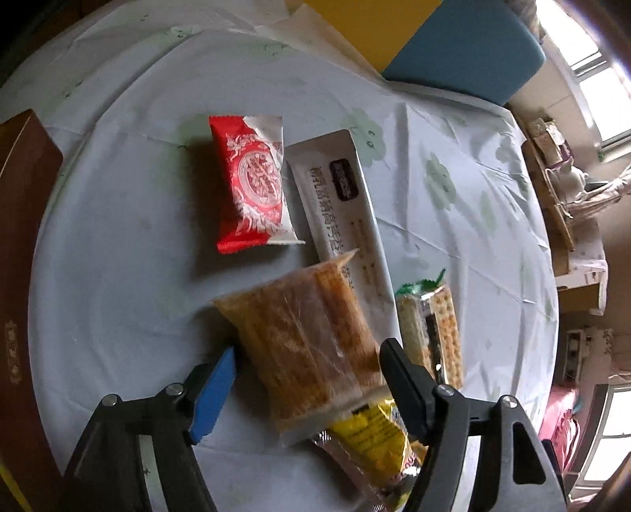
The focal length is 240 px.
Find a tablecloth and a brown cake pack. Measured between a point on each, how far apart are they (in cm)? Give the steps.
Tablecloth: pixel (118, 236), depth ≈ 10.1 cm
Brown cake pack: pixel (304, 343), depth ≈ 10.2 cm
Difference across the image ≈ 11.3 cm
Depth difference = 10.2 − 10.1 = 0.1 cm
Distance = √(difference across the image² + depth difference²) = √(11.3² + 0.1²) = 11.3 cm
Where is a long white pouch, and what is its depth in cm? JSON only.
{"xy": [339, 205], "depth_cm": 12.9}
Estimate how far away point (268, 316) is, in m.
0.10
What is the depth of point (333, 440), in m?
0.11
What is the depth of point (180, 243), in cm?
11.4
